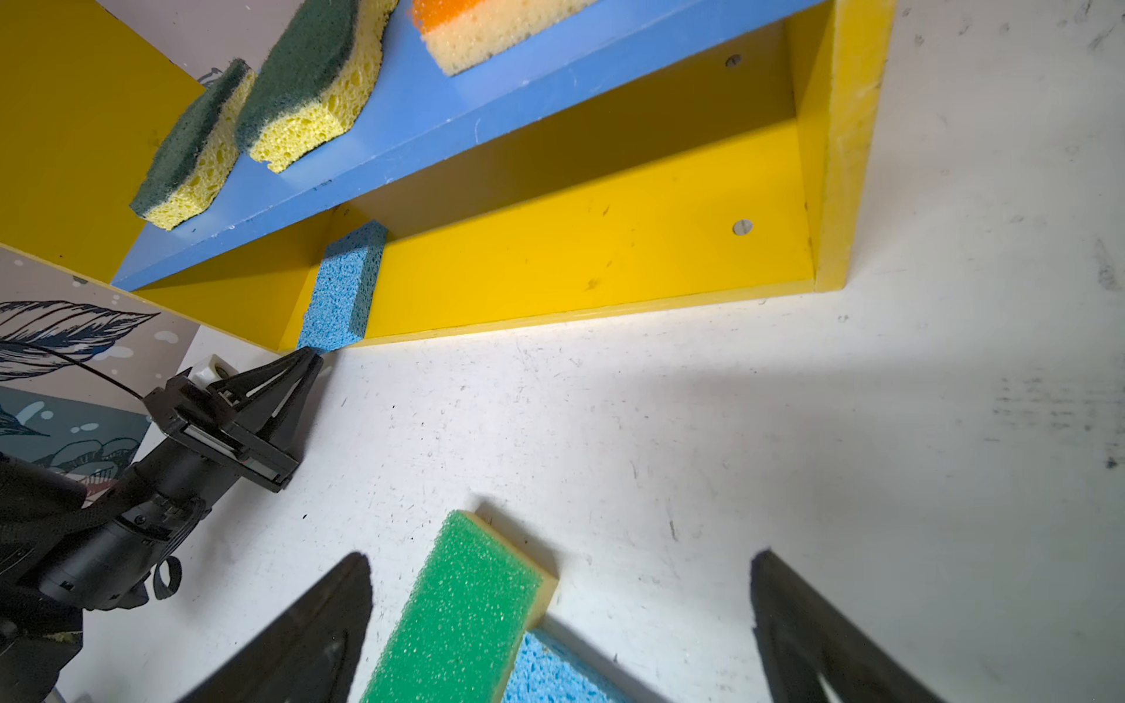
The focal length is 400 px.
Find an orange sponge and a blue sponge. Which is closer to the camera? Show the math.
Orange sponge: pixel (470, 30), depth ≈ 13.1 cm
Blue sponge: pixel (334, 328), depth ≈ 35.4 cm
Compare the depths: 13.1 < 35.4
Closer to the camera: orange sponge
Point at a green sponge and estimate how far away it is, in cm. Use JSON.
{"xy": [482, 591], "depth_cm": 20.0}
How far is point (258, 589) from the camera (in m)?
0.315
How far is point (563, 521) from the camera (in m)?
0.216
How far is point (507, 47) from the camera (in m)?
0.134
